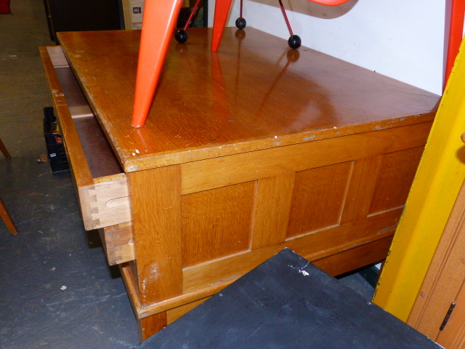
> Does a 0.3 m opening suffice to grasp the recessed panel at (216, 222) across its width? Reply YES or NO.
YES.
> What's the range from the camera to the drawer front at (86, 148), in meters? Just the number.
1.97
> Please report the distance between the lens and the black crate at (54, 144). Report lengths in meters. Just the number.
3.30
